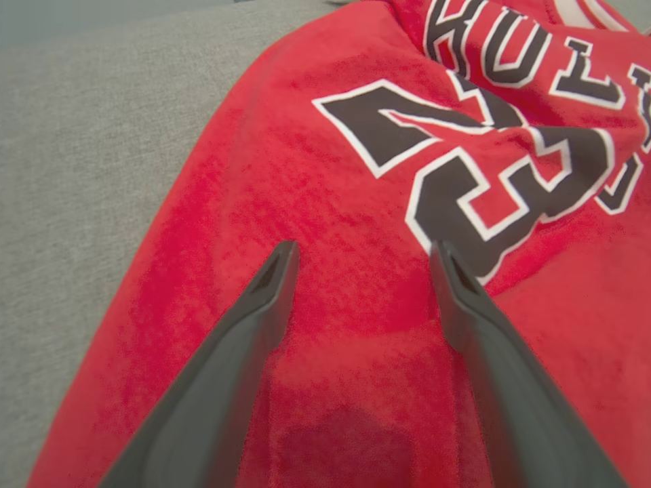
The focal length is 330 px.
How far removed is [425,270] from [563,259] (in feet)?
0.167

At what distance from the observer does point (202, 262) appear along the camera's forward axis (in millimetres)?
115

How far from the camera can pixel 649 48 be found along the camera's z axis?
13.8 centimetres

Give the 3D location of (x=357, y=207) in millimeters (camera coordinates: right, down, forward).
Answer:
(11, -12, 108)

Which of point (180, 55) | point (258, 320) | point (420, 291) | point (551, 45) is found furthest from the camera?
point (180, 55)

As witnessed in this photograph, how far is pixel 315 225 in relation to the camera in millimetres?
109

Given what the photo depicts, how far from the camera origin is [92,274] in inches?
4.71

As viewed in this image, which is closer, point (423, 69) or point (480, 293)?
point (480, 293)

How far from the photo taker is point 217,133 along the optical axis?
135 mm

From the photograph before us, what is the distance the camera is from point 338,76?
12.8 cm

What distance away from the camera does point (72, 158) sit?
0.148 m

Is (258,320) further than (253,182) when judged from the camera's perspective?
No

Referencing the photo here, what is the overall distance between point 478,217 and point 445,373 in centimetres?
4.9

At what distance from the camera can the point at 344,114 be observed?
120 mm

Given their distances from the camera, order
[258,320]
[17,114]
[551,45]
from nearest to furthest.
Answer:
[258,320] → [551,45] → [17,114]

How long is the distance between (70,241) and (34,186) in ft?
0.125

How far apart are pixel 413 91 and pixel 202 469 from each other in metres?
0.134

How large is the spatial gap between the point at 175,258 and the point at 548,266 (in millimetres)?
126

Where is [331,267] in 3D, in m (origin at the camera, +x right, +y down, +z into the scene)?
(0.002, 0.007, 0.105)

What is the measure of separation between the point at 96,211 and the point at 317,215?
0.290ft

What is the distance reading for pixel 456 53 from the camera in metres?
0.137

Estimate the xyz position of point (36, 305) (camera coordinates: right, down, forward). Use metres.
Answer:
(-0.096, 0.020, 0.115)

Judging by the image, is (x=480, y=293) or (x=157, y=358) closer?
(x=480, y=293)
